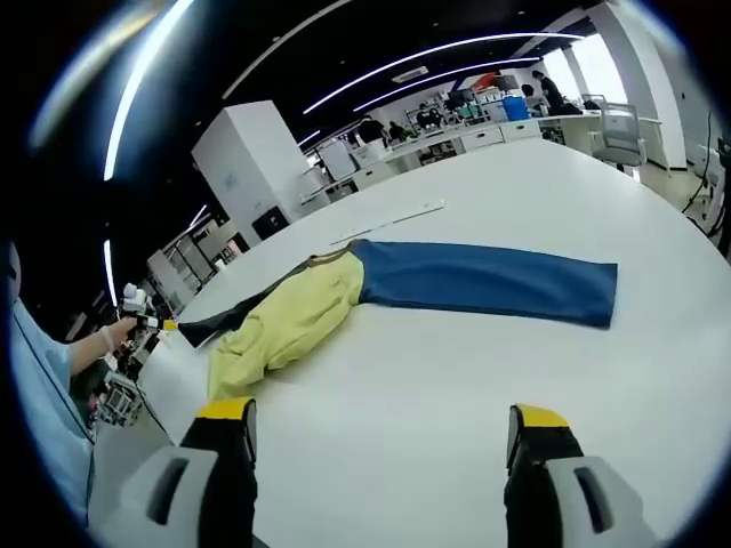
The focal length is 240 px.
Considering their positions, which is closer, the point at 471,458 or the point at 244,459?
the point at 244,459

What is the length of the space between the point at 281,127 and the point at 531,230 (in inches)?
141.76

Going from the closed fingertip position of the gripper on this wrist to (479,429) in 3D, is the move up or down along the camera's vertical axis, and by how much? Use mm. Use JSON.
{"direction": "down", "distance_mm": 36}

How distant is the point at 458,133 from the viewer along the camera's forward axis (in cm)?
187.7

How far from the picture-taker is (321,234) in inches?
28.90

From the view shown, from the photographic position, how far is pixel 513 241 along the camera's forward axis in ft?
0.881

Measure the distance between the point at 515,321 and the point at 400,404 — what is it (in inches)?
4.77

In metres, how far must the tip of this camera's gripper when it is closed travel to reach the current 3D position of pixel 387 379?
0.081

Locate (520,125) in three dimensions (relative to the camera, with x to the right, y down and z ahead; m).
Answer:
(1.250, -1.487, 1.471)

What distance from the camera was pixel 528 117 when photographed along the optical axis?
4.807 ft

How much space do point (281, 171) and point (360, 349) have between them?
3.050 m

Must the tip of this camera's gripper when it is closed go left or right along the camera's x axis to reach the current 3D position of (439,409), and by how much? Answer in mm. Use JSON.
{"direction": "right", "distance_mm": 34}

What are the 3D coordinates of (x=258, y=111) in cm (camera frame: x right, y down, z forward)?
(-159.3, -242.4, 223.5)

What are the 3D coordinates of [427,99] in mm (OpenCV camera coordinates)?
(1173, -4620, 4315)

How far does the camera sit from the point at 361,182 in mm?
2244

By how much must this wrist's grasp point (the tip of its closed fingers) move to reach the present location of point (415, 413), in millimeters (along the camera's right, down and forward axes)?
(17, 37, 39)

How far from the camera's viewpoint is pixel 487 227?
322 mm

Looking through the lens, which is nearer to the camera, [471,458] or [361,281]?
[471,458]

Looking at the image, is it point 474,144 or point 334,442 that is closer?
point 334,442

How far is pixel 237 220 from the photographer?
2798mm

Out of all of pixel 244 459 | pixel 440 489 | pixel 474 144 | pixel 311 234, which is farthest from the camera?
pixel 474 144

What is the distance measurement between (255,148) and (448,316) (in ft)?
10.046

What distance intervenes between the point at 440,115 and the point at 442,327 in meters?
5.790

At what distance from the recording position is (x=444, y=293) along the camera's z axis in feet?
0.822

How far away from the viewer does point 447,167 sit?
74.4cm

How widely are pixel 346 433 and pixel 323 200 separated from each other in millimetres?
2978

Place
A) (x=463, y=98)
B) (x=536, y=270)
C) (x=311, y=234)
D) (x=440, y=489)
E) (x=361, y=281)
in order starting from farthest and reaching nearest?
(x=463, y=98) > (x=311, y=234) > (x=361, y=281) > (x=536, y=270) > (x=440, y=489)
